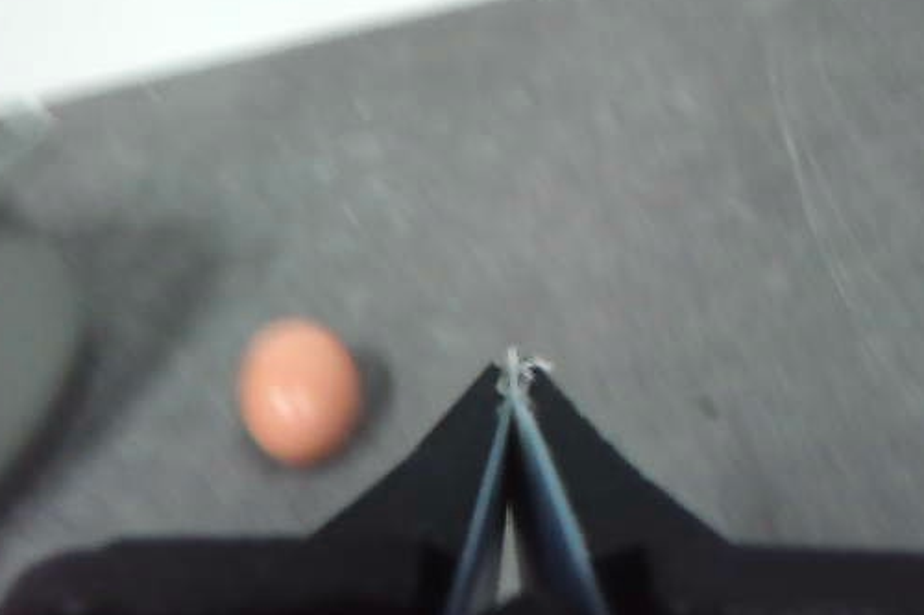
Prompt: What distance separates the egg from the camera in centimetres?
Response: about 30.3 centimetres

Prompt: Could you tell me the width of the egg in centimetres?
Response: about 4.9 centimetres

